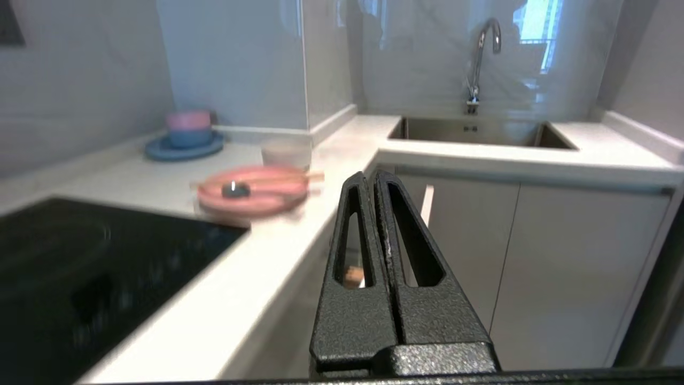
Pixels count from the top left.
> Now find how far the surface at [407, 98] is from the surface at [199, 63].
34.0 inches
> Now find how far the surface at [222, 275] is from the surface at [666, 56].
44.6 inches
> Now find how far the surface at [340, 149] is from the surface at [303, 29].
11.9 inches
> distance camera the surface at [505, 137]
51.3 inches
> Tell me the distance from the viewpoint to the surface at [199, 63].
36.5 inches
